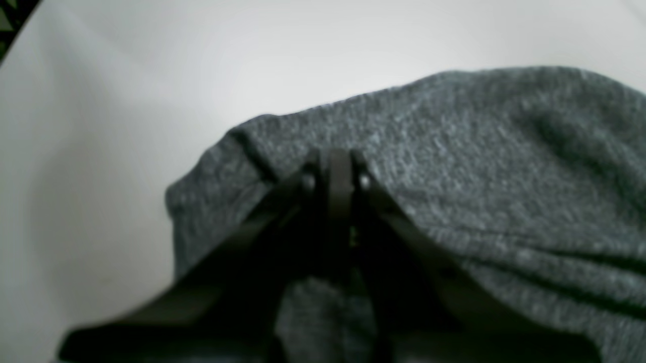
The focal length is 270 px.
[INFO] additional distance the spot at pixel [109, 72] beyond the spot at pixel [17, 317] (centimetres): 3.9
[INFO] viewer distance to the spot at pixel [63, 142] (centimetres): 12.8
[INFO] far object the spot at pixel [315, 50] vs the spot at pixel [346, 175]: spot at pixel [315, 50]
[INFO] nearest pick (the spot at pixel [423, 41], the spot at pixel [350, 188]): spot at pixel [350, 188]
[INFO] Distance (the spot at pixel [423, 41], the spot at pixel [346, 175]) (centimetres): 8.0
